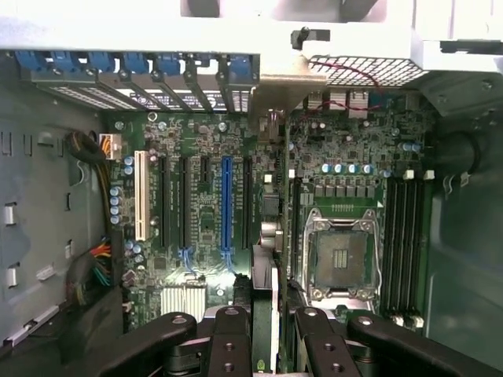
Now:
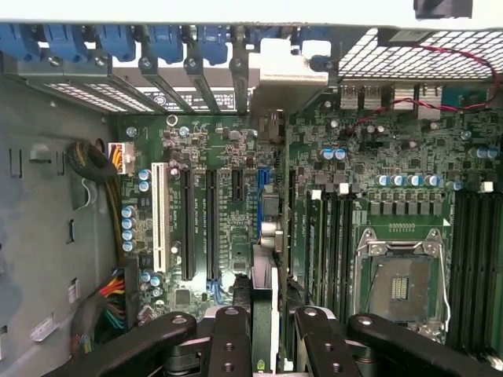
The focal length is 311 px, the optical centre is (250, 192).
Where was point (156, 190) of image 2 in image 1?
[138, 173]
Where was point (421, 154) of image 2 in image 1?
[358, 147]
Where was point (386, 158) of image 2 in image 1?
[329, 150]
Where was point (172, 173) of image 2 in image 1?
[151, 159]
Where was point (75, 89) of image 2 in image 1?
[72, 91]
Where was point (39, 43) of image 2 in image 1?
[46, 59]
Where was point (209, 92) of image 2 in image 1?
[175, 94]
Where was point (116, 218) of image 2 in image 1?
[106, 196]
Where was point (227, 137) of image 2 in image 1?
[197, 131]
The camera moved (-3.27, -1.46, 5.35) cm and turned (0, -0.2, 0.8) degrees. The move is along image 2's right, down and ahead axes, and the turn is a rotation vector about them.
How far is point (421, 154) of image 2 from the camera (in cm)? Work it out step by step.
Match in image 1: (358, 147)
Lens distortion: small
With the camera's turn undone = (358, 147) rotated by (0, 0.2, -0.8) degrees = (359, 145)
Disparity in x = 359 − 421 = -62 px
Pixels from centre = 359 − 250 = 109 px
Depth = (focal length × move right − pixels from centre × move ahead) ÷ disparity = (311 × (-3.27) − 109 × 5.35) ÷ (-62) = (-1016.97 − 583.15) ÷ (-62) = -1600.12 ÷ (-62) = 25.8 cm
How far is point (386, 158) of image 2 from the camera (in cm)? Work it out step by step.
Match in image 1: (329, 150)
Lens distortion: small
With the camera's turn undone = (329, 150) rotated by (0, 0.2, -0.8) degrees = (330, 149)
Disparity in x = 330 − 386 = -56 px
Pixels from centre = 330 − 250 = 80 px
Depth = (focal length × move right − pixels from centre × move ahead) ÷ disparity = (311 × (-3.27) − 80 × 5.35) ÷ (-56) = (-1016.97 − 428) ÷ (-56) = -1444.97 ÷ (-56) = 25.8 cm
